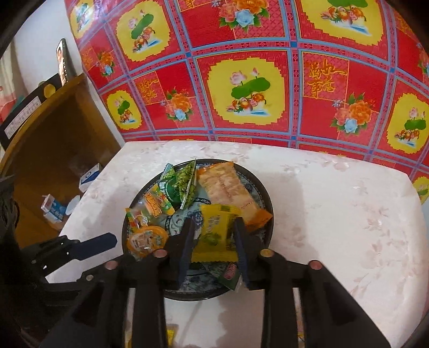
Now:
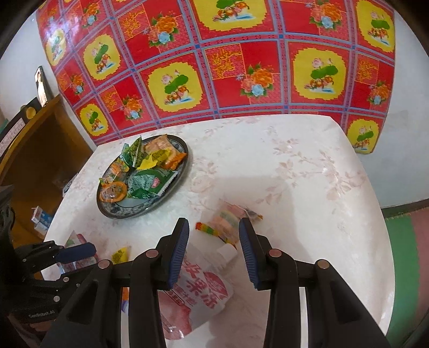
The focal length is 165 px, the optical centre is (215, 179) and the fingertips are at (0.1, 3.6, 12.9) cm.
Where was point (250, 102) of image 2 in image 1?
[337, 137]
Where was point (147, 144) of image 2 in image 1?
[201, 170]
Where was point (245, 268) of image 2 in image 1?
out of view
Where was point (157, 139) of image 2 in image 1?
[220, 169]
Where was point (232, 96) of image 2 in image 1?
[319, 124]
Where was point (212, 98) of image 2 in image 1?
[295, 120]
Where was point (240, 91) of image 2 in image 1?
[332, 121]
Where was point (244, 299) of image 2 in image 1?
out of view
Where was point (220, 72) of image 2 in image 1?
[315, 90]
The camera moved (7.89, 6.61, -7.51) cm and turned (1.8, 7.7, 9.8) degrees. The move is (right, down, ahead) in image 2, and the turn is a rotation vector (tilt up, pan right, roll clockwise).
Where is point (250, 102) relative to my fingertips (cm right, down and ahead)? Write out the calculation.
Match in image 1: (337, 137)
Lens distortion: too large to triangulate
Depth ≈ 29.9 cm
Right of the camera ≈ 6.9 cm
Down from the camera ≈ -15.4 cm
Offset = (right, down, depth) - fingertips = (6.9, -15.4, 29.9) - (0.1, 3.6, 12.9) = (6.8, -19.0, 17.0) cm
Would closing now pinch that exact spot? no
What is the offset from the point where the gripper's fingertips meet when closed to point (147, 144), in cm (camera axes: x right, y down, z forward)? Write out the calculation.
Match in image 1: (201, 170)
Lens distortion: too large to triangulate
Depth ≈ 28.3 cm
Right of the camera ≈ -12.7 cm
Down from the camera ≈ -6.5 cm
Offset = (right, down, depth) - fingertips = (-12.7, -6.5, 28.3) - (0.1, 3.6, 12.9) = (-12.8, -10.1, 15.4) cm
Would closing now pinch that exact spot? no
